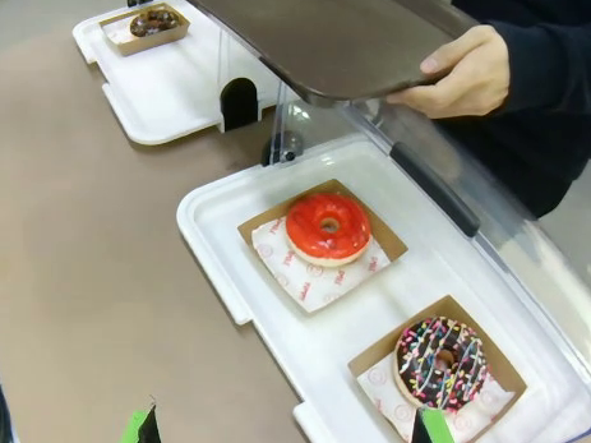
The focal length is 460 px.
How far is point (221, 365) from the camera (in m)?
0.449
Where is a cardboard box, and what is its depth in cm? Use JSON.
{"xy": [115, 27], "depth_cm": 75.6}
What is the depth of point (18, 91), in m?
0.674
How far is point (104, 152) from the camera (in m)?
0.594
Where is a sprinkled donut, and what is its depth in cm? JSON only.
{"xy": [442, 365], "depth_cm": 41.5}
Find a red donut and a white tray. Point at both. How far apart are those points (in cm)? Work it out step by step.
Red donut: at (328, 224), depth ≈ 49.9 cm
White tray: at (161, 90), depth ≈ 66.3 cm
Difference across the image ≈ 34.0 cm
Depth difference = 66.3 − 49.9 = 16.4 cm
Distance = √(difference across the image² + depth difference²) = √(34.0² + 16.4²) = 37.7 cm
